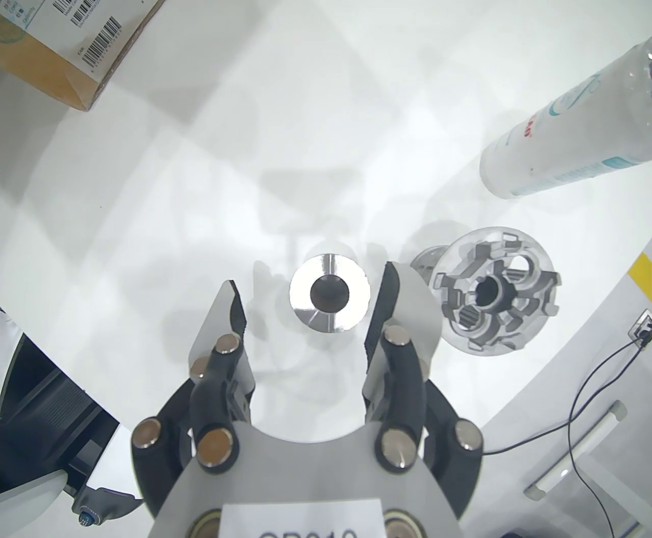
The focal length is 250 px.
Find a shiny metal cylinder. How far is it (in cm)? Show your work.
Position in the image: (329, 291)
Endpoints: (289, 293), (370, 293)
Size in the image = 370 - 289 = 81 px
Physical size ≈ 3.9 cm
Depth = focal length · physical size / size in the image = 250 · 3.9 / 81 = 12.0 cm
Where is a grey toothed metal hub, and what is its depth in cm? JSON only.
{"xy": [494, 297], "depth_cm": 11.4}
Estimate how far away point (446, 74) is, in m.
0.15
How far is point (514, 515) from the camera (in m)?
0.82
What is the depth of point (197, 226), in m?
0.17
